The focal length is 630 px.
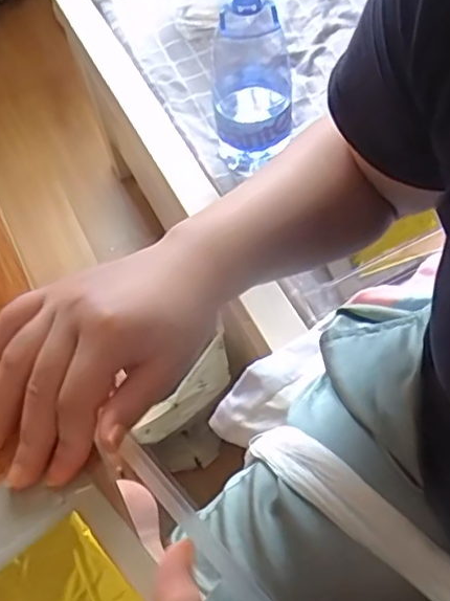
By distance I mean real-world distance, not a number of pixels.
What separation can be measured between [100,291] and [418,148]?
217mm

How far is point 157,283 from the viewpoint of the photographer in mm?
341

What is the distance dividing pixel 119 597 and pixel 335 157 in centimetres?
32.1

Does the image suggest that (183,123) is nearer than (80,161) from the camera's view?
Yes

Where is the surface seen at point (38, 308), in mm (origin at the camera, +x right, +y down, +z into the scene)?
(-99, 5, 343)

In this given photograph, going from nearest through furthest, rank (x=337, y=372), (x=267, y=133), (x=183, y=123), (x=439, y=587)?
(x=439, y=587) < (x=337, y=372) < (x=267, y=133) < (x=183, y=123)

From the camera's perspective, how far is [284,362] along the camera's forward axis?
0.673 m

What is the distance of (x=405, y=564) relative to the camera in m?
0.437

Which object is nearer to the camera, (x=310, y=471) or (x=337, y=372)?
(x=310, y=471)

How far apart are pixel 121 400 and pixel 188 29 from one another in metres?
0.833

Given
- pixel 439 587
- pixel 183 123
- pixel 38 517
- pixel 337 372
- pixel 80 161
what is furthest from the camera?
pixel 80 161

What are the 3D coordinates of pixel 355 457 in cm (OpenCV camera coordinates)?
(10.1, 12.2, 48.2)

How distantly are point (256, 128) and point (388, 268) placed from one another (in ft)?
0.797

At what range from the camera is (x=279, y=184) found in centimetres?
44.1

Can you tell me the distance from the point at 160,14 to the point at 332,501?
2.776 feet

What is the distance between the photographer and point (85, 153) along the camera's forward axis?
1.607 meters

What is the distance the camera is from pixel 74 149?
1595 millimetres

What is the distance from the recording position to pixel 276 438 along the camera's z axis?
523mm

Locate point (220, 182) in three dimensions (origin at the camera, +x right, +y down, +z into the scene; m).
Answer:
(-0.006, -0.157, 0.863)

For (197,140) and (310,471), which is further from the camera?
(197,140)

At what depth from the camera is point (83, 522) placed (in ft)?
0.978

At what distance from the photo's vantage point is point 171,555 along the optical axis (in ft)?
0.911

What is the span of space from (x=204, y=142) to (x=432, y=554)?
643 millimetres
